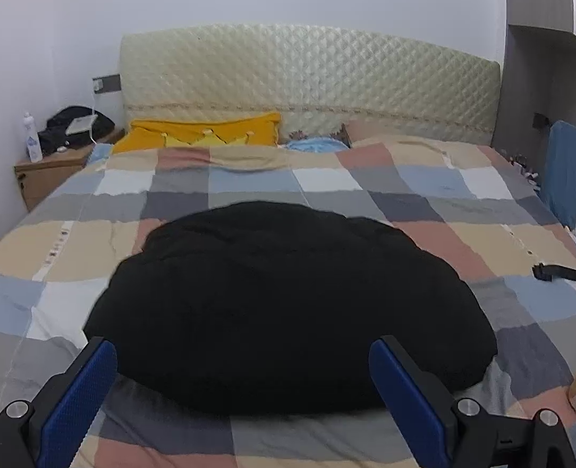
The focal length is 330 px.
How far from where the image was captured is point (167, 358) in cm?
29.0

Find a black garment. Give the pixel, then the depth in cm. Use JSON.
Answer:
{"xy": [286, 306], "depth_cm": 33.3}

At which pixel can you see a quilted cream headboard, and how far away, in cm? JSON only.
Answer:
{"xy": [307, 77], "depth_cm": 125.1}

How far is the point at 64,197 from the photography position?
32.24 inches

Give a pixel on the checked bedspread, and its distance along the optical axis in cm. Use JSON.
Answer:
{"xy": [463, 245], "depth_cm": 74.6}

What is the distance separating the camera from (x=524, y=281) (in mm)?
633

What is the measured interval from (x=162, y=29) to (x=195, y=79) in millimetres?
287

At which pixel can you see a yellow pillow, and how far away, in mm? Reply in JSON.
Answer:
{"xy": [201, 130], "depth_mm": 1171}

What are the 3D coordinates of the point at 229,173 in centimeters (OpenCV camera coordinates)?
(-17.9, -19.0, 100.0)

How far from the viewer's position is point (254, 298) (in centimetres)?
33.3

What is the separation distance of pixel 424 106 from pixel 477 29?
57.2 cm

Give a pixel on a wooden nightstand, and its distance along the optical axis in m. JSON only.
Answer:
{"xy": [52, 173], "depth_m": 1.088}

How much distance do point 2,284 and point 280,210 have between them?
600 mm

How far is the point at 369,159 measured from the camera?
1.094 meters

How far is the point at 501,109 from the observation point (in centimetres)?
130.1

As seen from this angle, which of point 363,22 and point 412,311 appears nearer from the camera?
point 412,311

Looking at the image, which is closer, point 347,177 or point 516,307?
point 516,307

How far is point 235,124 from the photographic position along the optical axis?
47.60 inches

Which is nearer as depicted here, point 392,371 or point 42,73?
point 392,371

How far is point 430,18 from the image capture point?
116.3 cm

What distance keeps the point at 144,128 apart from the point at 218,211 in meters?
0.919

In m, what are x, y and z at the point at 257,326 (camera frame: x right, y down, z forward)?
(-0.029, 0.093, 0.318)
